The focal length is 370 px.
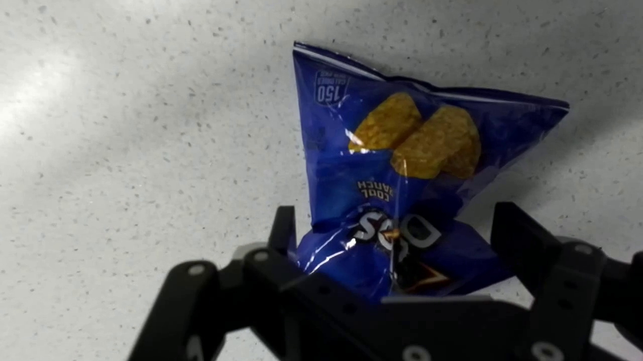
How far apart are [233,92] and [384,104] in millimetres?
86

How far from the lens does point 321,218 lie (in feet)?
0.66

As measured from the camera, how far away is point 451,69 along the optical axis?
0.20m

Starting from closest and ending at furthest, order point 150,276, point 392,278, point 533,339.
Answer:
point 533,339
point 392,278
point 150,276

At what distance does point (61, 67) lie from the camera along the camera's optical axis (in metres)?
0.19

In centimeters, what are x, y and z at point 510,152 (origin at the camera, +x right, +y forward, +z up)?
(8.7, 17.1, 1.1)

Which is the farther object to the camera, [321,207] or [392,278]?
[321,207]

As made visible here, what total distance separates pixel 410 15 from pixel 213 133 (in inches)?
4.91

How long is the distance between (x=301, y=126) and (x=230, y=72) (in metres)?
0.05

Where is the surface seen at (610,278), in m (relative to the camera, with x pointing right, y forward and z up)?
(0.084, 0.108, -0.030)

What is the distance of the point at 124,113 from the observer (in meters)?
0.21

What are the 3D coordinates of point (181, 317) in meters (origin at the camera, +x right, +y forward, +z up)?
(-0.034, 0.087, -0.034)

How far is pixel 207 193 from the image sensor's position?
0.751ft

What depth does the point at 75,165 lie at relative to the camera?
219mm

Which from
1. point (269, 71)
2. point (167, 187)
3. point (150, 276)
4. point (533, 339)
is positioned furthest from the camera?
point (150, 276)

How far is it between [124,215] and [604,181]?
0.30 m

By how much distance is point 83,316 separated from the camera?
271 millimetres

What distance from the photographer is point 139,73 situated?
197 mm

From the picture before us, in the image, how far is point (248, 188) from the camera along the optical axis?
0.23 metres

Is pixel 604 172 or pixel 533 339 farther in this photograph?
pixel 604 172

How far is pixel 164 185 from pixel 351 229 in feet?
0.39

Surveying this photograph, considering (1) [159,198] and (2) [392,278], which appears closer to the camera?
(2) [392,278]

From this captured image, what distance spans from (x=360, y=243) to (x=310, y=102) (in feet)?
0.25
